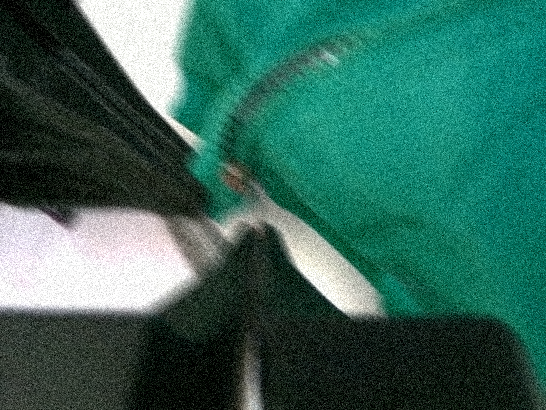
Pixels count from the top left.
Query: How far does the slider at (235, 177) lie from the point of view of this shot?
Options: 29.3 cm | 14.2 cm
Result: 14.2 cm
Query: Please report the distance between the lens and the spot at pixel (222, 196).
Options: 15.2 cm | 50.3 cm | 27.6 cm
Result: 15.2 cm
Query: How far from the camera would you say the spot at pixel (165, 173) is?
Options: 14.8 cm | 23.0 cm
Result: 14.8 cm
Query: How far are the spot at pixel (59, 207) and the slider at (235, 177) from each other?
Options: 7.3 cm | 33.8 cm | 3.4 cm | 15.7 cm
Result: 7.3 cm
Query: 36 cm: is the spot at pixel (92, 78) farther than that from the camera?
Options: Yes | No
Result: No
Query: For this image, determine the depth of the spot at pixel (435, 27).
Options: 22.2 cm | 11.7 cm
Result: 11.7 cm
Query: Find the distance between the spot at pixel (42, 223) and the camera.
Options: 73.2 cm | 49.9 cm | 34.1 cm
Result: 49.9 cm
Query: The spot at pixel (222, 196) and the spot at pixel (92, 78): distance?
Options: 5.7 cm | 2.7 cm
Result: 5.7 cm
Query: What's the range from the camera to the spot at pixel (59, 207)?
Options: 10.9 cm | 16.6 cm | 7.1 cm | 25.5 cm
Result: 16.6 cm
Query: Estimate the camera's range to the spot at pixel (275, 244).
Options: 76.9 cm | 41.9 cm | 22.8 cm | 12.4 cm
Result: 12.4 cm
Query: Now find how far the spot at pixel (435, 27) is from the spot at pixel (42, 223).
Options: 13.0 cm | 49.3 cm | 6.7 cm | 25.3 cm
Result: 49.3 cm
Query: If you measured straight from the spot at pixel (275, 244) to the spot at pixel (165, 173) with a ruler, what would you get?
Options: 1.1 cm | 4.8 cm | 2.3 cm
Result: 4.8 cm
